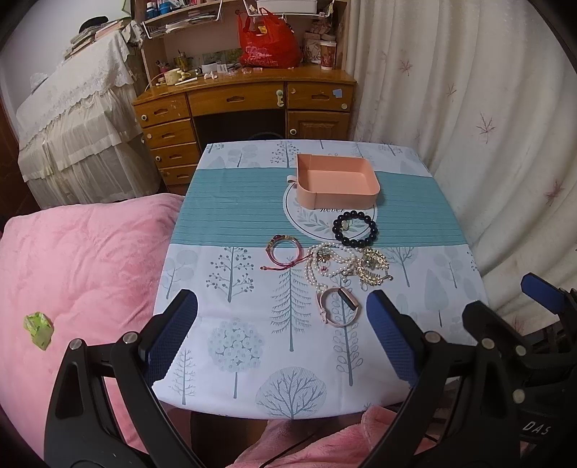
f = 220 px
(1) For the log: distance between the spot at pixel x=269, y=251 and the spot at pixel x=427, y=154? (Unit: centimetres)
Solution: 62.4 cm
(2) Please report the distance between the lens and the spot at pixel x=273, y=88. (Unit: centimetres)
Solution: 96.3 cm
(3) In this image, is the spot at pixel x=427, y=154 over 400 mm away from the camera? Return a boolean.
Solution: true
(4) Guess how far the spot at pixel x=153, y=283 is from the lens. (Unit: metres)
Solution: 0.538 m
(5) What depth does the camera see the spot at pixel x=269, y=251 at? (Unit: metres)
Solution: 0.412 m
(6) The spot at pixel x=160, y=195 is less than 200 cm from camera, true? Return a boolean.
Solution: true
